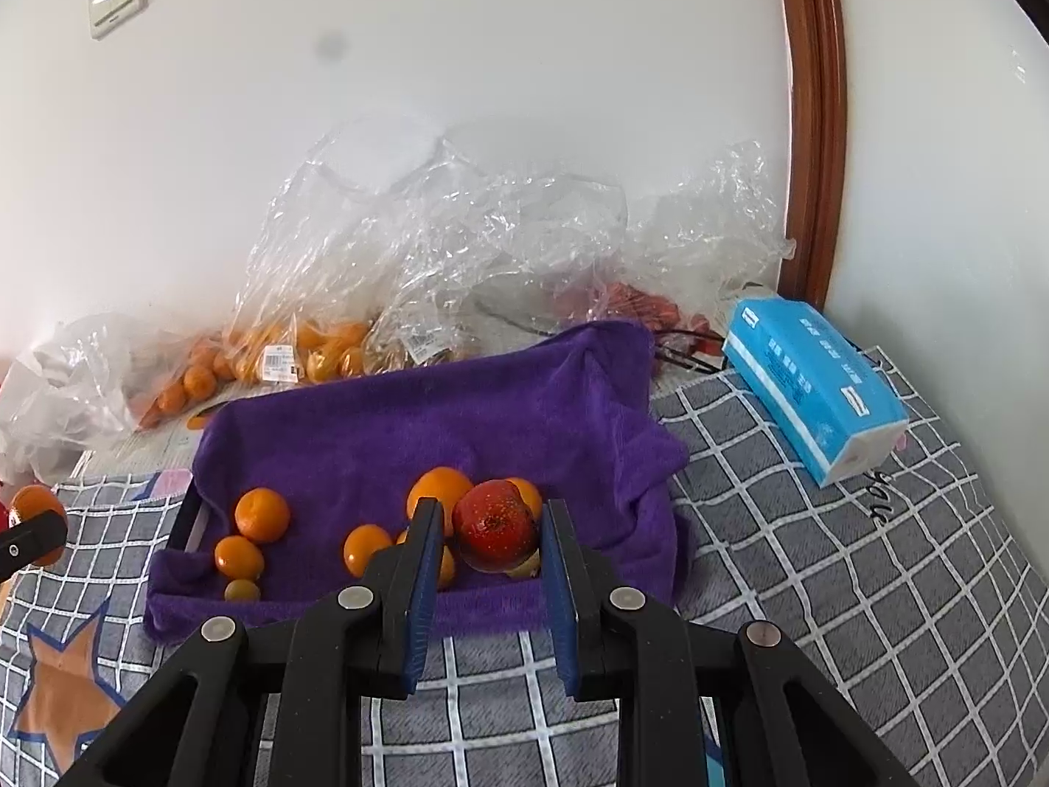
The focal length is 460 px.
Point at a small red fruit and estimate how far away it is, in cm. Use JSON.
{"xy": [492, 518], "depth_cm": 11.1}
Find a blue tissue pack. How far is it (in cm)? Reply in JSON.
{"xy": [837, 411], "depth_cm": 23.2}
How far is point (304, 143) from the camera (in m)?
0.392
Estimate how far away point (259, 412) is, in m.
0.364
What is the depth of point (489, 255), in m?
0.359
